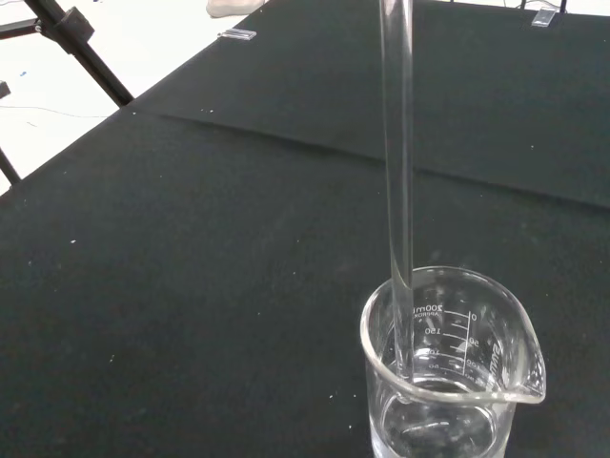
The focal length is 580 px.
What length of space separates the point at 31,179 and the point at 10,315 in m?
0.162

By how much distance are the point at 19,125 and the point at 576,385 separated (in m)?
2.193

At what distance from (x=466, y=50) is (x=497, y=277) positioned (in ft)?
1.070

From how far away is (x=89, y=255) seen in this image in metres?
0.435

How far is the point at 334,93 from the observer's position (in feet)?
1.901

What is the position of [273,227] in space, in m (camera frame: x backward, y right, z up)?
(-0.438, -0.026, 0.002)

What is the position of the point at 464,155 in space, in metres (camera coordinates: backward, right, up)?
(-0.481, 0.129, 0.062)

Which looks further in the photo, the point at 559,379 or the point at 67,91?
the point at 67,91

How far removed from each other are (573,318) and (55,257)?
1.176ft

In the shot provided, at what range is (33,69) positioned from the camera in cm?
243.5

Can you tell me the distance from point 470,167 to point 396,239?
104 mm

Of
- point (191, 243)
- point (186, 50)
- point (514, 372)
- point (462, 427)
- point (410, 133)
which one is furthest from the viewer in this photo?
point (186, 50)

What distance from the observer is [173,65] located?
234.5cm

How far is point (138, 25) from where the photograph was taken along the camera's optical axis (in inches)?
105.35

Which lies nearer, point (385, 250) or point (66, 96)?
point (385, 250)

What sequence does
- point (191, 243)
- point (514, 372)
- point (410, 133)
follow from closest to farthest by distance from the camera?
point (514, 372) < point (191, 243) < point (410, 133)

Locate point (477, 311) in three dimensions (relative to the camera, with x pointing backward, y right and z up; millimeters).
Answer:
(-260, 75, -36)

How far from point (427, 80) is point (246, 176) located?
0.217m

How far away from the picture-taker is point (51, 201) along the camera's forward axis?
489 mm

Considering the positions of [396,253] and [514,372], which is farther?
[396,253]

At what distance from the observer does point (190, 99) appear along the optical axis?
59.7 cm

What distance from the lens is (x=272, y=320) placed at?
372 mm

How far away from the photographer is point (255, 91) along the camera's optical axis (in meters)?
0.597
